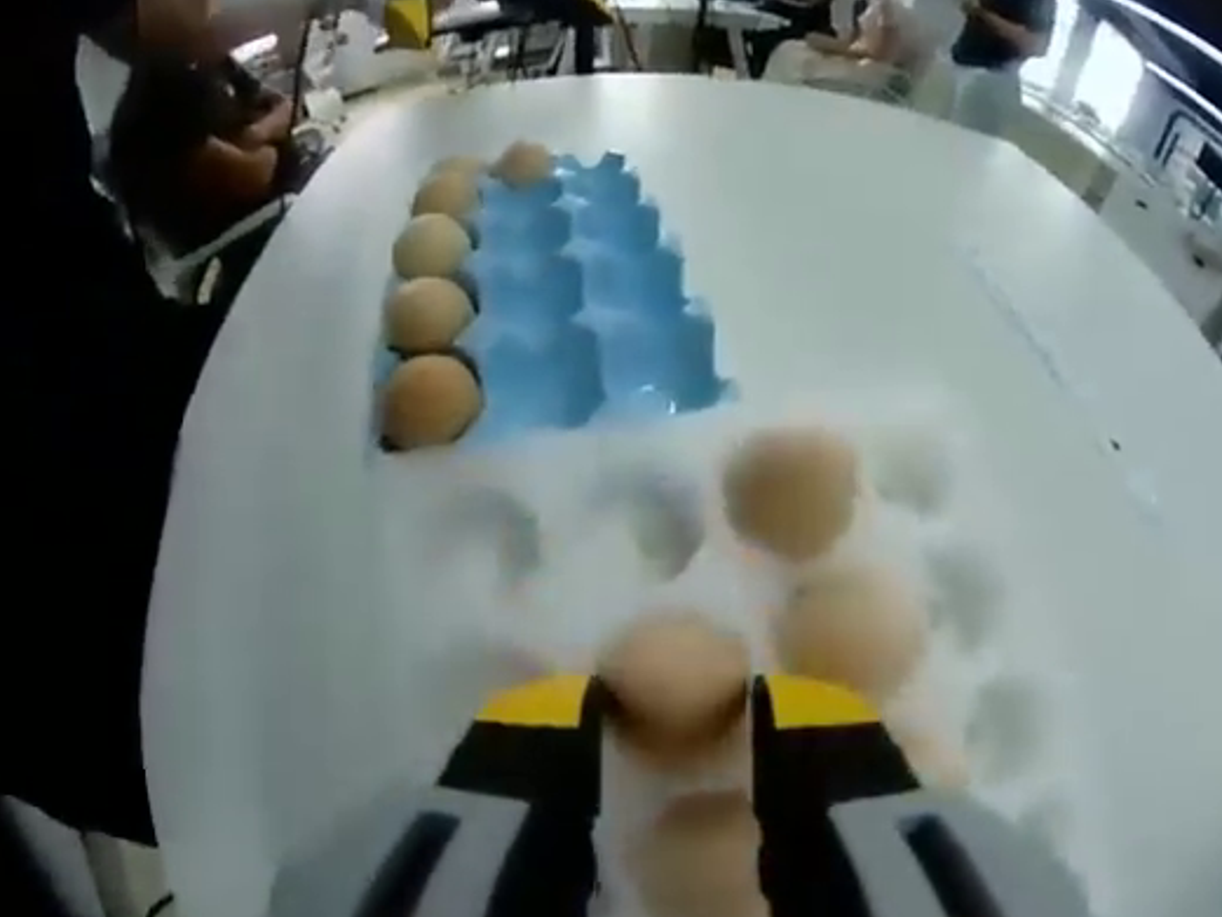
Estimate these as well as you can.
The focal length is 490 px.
> Could you tell me whether the brown egg at 789,479 would fit into a gap 10 cm wide? Format: JSON
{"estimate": true}
> Estimate, in the real 3D scene, the distance from the brown egg at 789,479 to the tan egg at 850,629. Answer in centimetres. Format: JSON
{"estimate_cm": 4.8}
> What's the distance to the tan egg at 850,629 from the camera position (centimetres)? Format: JSON
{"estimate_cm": 12.3}
